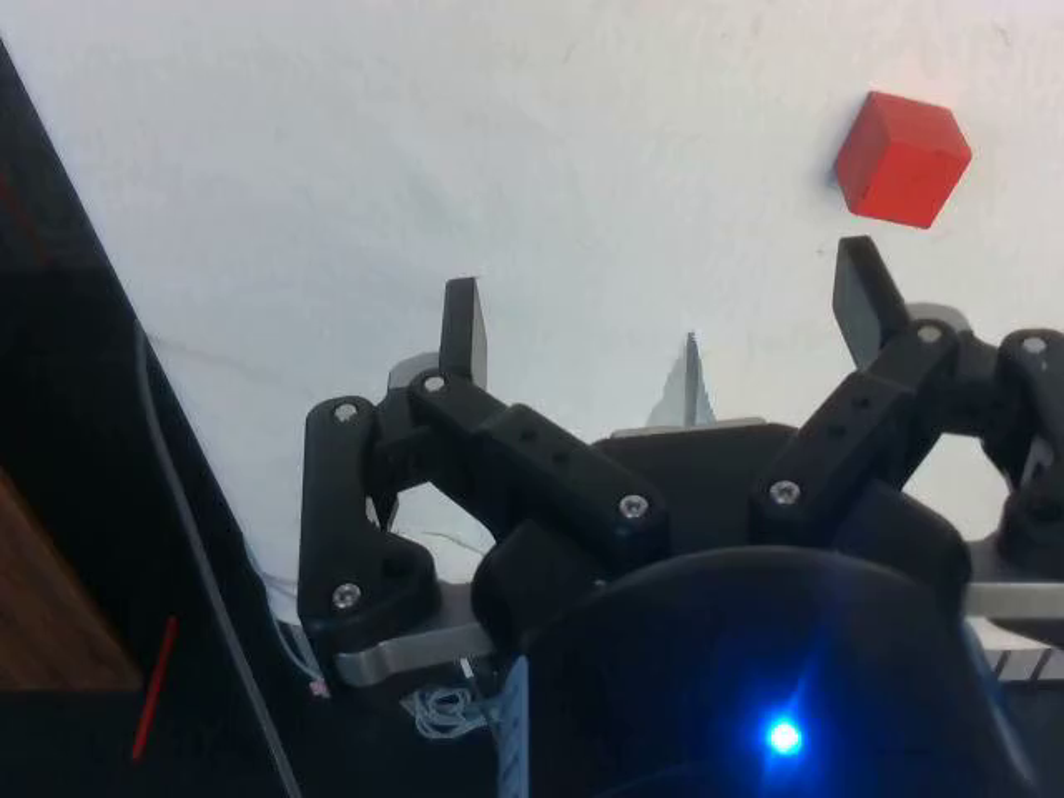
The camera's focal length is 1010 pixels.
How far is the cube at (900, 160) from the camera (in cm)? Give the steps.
Actual size ≈ 7.0 cm
Opposite edges: (841, 146), (962, 176)
Apparent size = sqrt((962 - 841)^2 + (176 - 146)^2) = 125 px
Depth = focal length * actual size / apparent size = 1010 * 7.0 / 125 = 56.6 cm
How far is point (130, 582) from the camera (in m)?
1.176
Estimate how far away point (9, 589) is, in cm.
101.0
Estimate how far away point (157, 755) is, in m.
1.097
